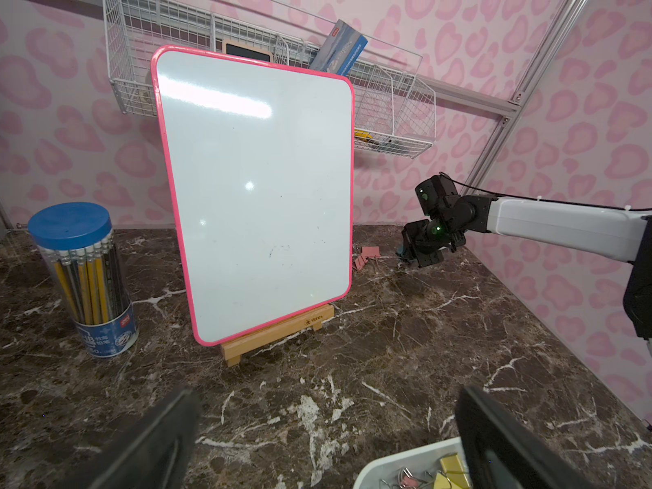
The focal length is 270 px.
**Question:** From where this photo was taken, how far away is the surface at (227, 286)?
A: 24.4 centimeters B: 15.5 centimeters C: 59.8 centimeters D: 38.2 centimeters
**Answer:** D

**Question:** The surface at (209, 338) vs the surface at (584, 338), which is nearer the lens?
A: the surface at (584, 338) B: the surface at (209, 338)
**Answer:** B

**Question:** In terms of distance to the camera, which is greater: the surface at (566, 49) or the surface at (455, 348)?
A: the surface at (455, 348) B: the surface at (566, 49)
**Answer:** B

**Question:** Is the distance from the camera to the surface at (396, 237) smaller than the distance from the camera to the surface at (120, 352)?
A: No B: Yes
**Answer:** A

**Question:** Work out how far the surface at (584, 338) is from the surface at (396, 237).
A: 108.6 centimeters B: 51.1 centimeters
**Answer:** B

